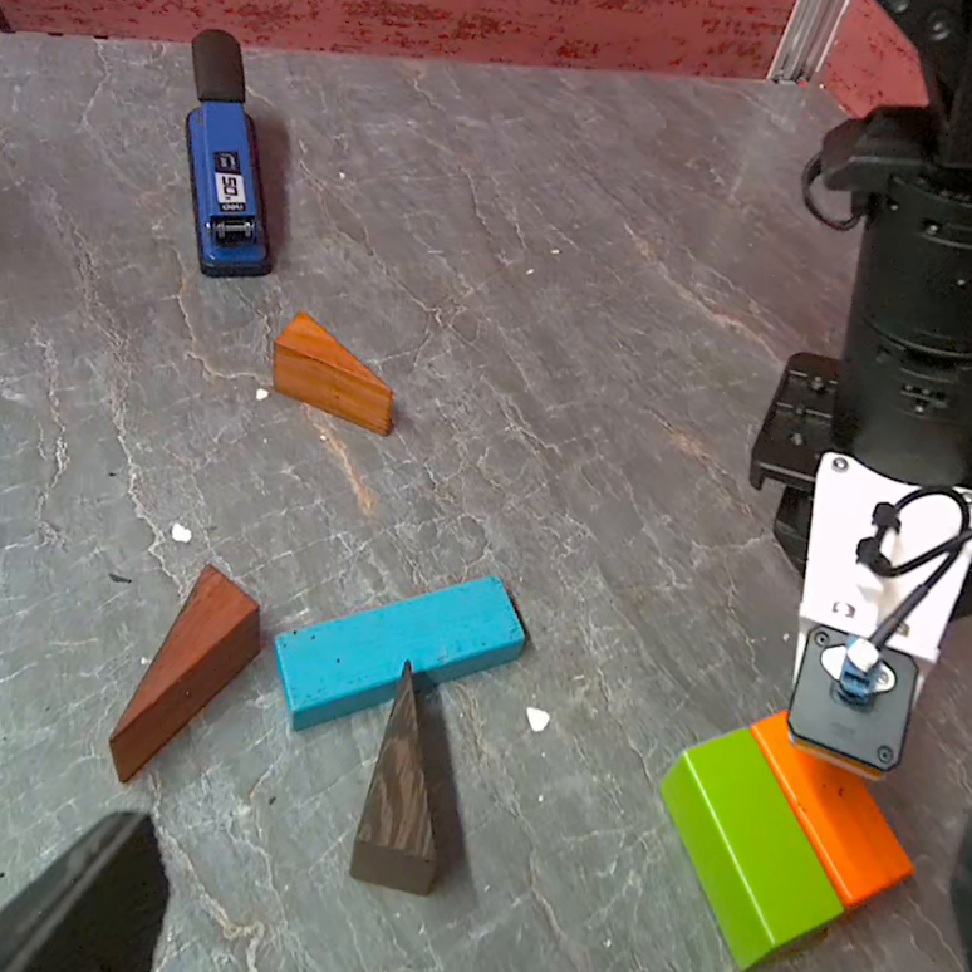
How much distance separates the camera from the green block @ (x=772, y=902) in inches?
around 10.6 inches
Let's figure out how wide the green block @ (x=772, y=902) is. Report lengths in inches.
around 1.5 inches
